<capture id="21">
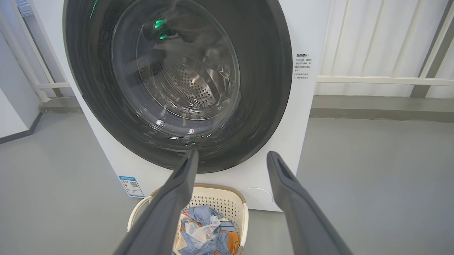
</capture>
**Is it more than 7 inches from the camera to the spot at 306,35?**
Yes

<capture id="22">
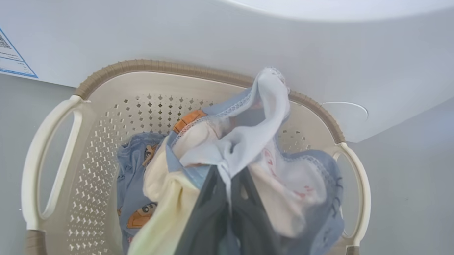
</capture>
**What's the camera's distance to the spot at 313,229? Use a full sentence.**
The distance between the camera and the spot at 313,229 comes out to 3.8 inches.

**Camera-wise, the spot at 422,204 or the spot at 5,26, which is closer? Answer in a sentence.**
In the comparison between the spot at 422,204 and the spot at 5,26, the closer to the camera is the spot at 5,26.

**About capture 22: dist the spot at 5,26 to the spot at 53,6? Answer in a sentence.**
The distance from the spot at 5,26 to the spot at 53,6 is 2.7 inches.

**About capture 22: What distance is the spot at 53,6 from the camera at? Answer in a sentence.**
Looking through the camera, the spot at 53,6 is about 8.0 inches away.

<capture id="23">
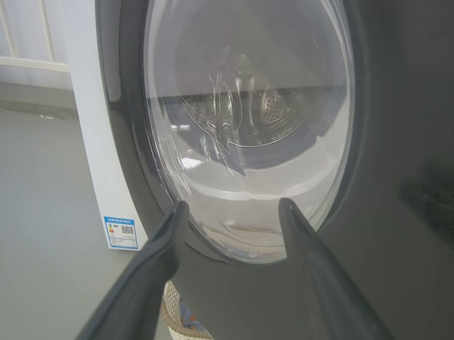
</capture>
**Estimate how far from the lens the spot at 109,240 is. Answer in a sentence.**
The z-distance from the camera to the spot at 109,240 is 22.4 inches.

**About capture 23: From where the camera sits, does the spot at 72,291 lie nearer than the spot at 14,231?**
Yes

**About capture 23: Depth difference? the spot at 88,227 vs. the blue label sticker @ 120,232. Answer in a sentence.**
From the viewpoint, the spot at 88,227 is farther than the blue label sticker @ 120,232 by approximately 4.1 inches.

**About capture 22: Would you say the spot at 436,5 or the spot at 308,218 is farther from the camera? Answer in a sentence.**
Between the spot at 436,5 and the spot at 308,218, the object deeper in the scene is the spot at 436,5.

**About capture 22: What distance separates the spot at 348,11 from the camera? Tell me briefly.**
The scene depth at the spot at 348,11 is 7.8 inches.

